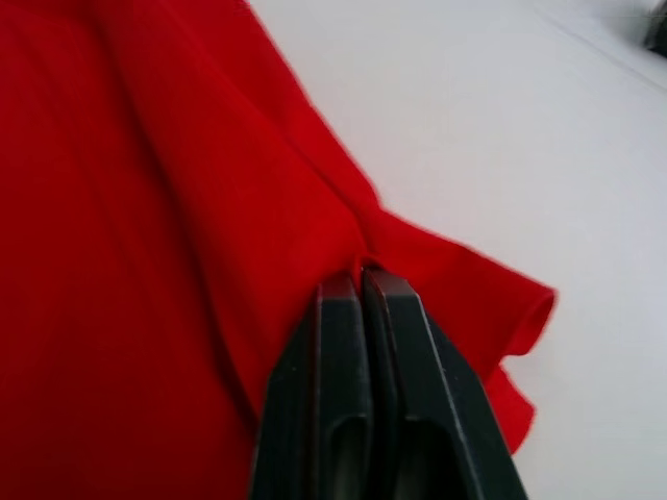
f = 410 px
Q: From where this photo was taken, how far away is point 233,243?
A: 9.1 cm, roughly.
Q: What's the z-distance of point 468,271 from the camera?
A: Around 10.5 cm.
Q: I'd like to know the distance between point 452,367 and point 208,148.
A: It's about 7.5 cm.
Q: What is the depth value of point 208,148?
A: The depth is 10.1 cm.
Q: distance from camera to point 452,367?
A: Roughly 6.2 cm.
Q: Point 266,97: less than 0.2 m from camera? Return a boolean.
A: true
